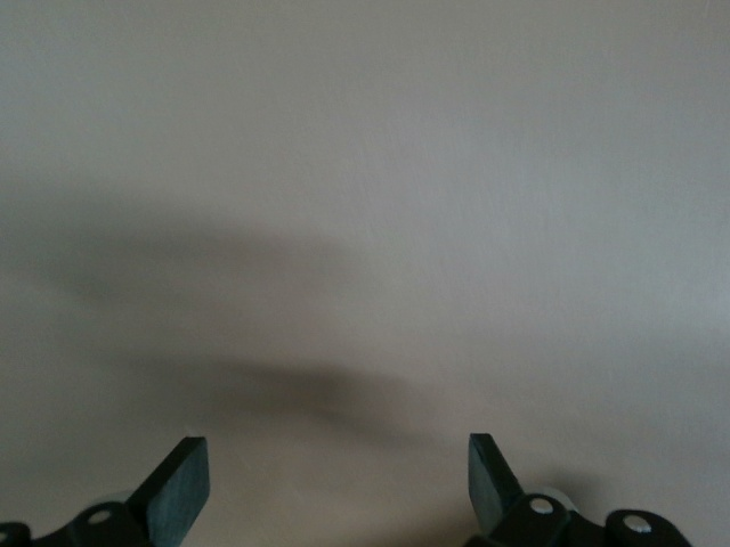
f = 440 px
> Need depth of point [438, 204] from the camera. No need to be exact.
~21 centimeters.
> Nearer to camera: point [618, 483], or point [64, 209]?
Point [64, 209].
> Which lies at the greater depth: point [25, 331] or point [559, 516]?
Point [25, 331].
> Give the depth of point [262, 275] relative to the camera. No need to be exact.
~21 centimeters.
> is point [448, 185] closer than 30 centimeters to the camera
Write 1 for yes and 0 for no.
1
